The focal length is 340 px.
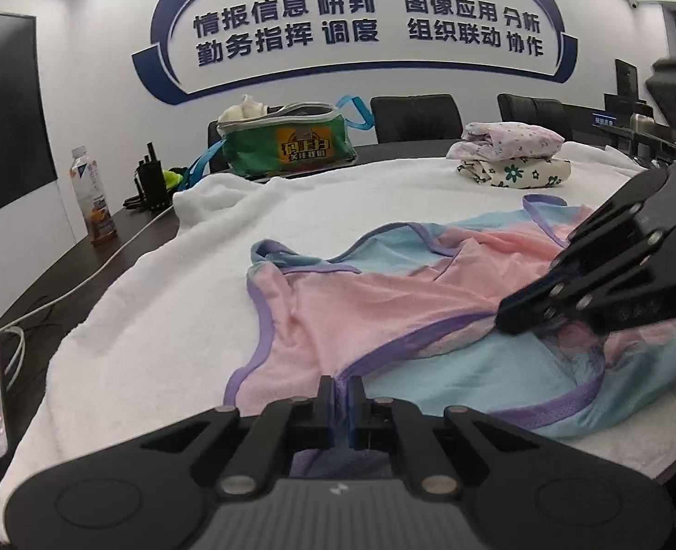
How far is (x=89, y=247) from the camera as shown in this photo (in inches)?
22.61

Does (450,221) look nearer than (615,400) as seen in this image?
No

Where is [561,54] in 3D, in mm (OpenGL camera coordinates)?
(2172, 2242, -2300)

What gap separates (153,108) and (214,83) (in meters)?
0.535

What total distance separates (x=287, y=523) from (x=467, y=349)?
16.5cm

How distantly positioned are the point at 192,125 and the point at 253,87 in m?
0.562

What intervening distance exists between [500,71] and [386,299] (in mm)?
3195

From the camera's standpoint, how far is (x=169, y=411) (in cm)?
17.9

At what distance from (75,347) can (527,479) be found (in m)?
0.316

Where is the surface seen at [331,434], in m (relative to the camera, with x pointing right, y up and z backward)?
(-0.002, -0.051, -0.101)

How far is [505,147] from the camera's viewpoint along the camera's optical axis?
1.507 ft

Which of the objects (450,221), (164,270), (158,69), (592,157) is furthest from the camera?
(158,69)

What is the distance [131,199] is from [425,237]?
838mm

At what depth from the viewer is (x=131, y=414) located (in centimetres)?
17.7

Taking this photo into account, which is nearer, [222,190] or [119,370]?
[119,370]

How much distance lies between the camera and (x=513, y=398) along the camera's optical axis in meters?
0.151

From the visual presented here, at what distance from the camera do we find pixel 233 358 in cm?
21.9

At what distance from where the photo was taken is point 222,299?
291 millimetres

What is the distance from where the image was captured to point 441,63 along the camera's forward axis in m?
2.362

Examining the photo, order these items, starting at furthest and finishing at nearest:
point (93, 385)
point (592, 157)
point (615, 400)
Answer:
point (592, 157) > point (93, 385) > point (615, 400)

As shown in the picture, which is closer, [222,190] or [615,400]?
[615,400]

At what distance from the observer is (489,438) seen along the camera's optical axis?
0.264 feet

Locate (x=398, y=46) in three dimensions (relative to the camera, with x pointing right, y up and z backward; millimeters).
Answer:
(476, 1845, -2272)
